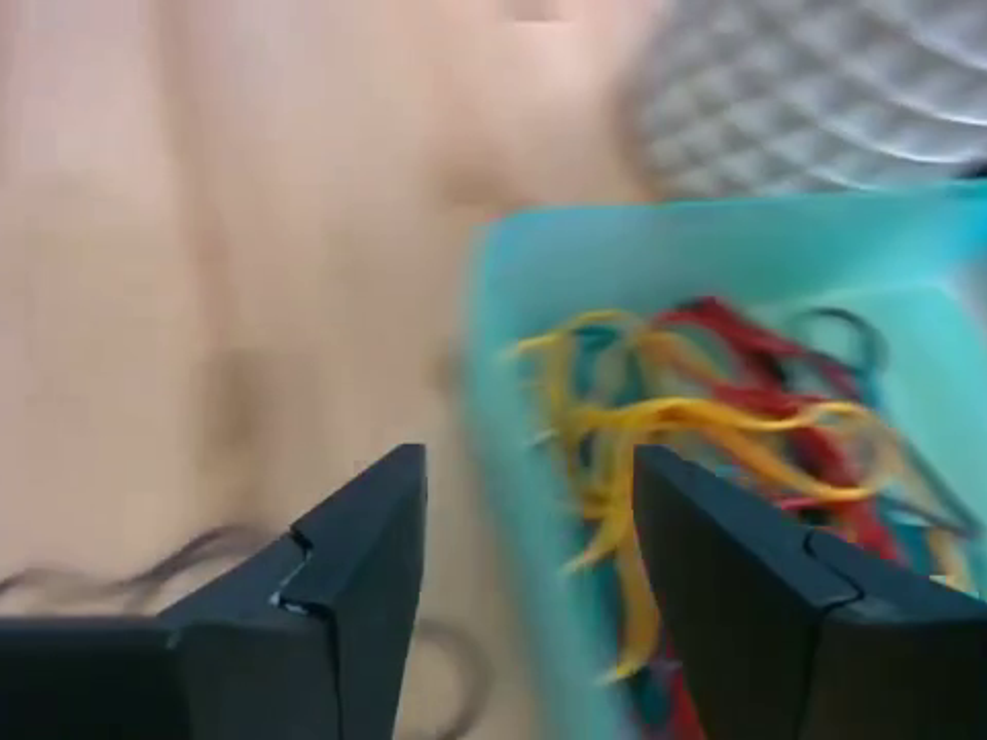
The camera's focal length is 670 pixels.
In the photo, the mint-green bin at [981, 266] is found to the right of the gripper.
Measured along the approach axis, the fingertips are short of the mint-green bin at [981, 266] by 18.7 centimetres.
